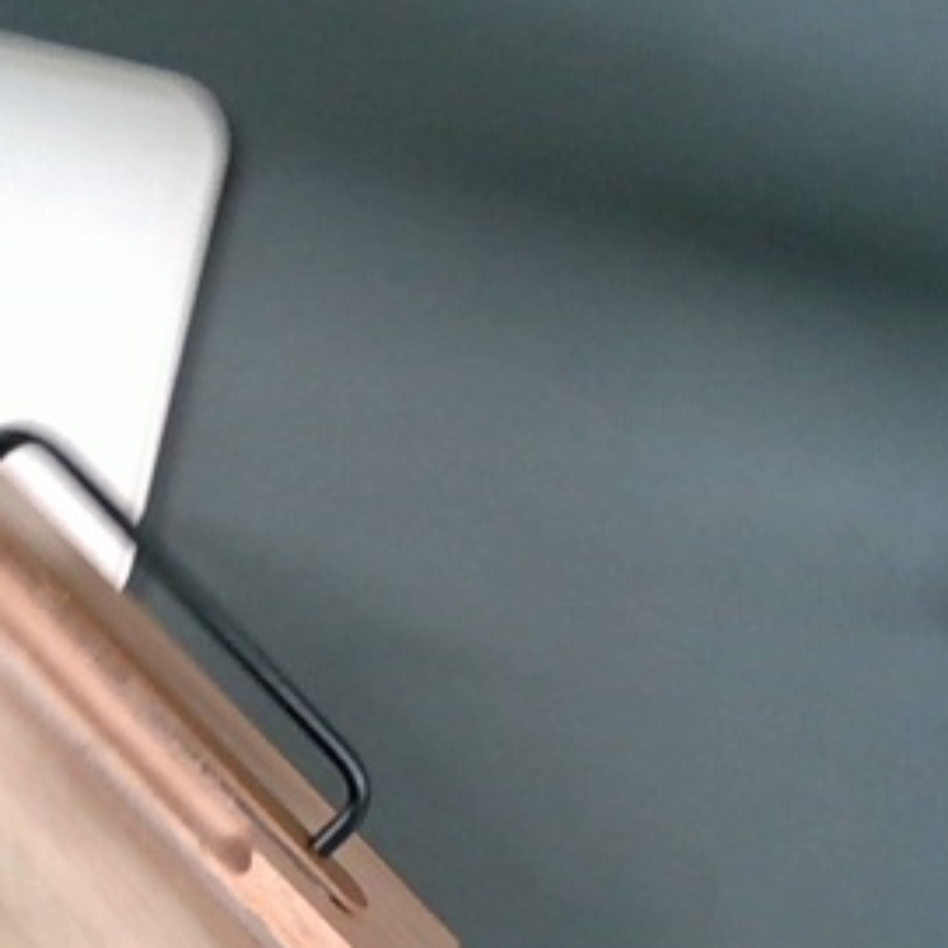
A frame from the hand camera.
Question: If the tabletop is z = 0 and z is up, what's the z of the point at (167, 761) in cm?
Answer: 28.9 centimetres

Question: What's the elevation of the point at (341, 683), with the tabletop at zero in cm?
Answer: 0.0 centimetres

